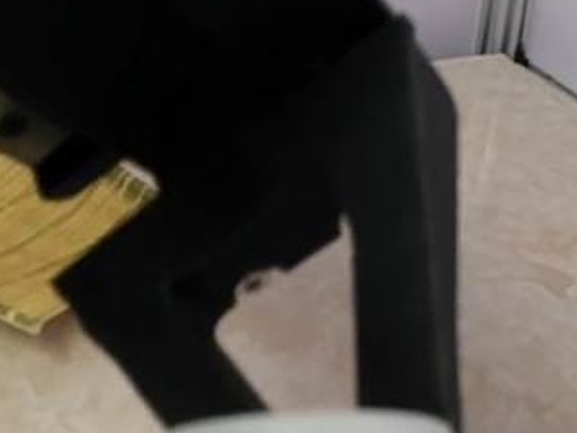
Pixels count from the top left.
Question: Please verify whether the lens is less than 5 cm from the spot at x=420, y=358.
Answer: No

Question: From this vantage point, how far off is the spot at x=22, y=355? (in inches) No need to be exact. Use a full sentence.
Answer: From the lens, the spot at x=22, y=355 is about 20 in away.

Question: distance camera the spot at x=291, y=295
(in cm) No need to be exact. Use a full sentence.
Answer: From the viewpoint of this photo, the spot at x=291, y=295 is 57 cm away.

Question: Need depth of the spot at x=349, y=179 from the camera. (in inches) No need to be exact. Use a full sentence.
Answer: The spot at x=349, y=179 appears at a camera distance of 5 in.

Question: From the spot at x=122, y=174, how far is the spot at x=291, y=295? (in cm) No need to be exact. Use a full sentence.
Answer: The real-world distance between the spot at x=122, y=174 and the spot at x=291, y=295 is approximately 14 cm.

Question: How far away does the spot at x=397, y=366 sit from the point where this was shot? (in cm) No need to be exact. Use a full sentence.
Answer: The spot at x=397, y=366 sits 12 cm from the camera.

